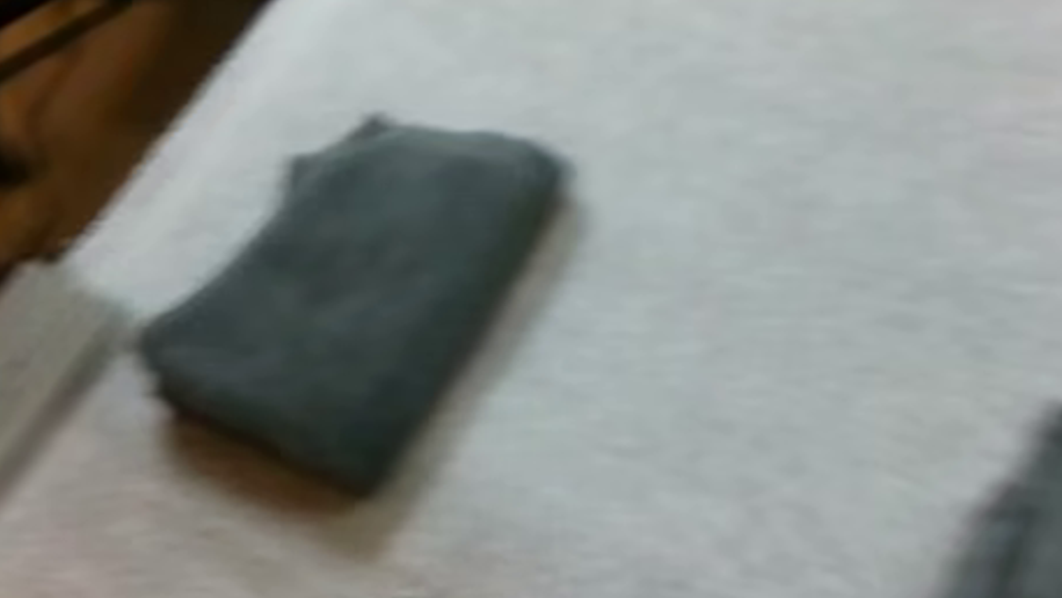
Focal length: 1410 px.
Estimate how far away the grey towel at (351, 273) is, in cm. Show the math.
Physical size ≈ 16.0 cm
Opposite edges: (243, 437), (446, 133)
Size in pixels = sqrt((446 - 243)^2 + (437 - 133)^2) = 366 px
Depth = focal length * physical size / size in pixels = 1410 * 16.0 / 366 = 61.6 cm
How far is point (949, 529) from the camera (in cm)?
45.3
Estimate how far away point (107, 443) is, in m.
0.623
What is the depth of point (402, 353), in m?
0.561
